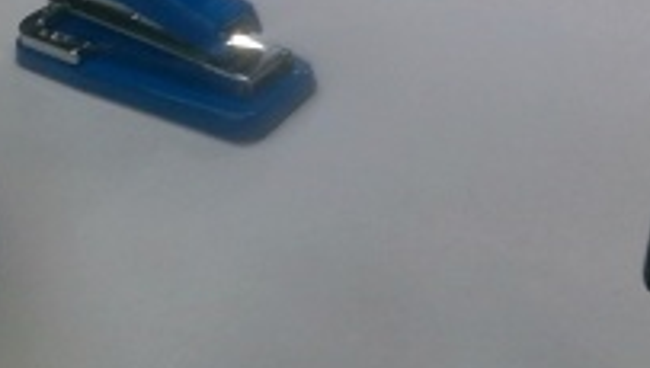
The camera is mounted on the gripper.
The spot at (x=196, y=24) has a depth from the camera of 24.2 cm.
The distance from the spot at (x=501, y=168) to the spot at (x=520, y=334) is 6.5 cm.
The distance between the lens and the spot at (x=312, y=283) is 19.8 cm.
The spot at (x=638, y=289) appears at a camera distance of 19.5 cm.
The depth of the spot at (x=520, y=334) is 18.5 cm.
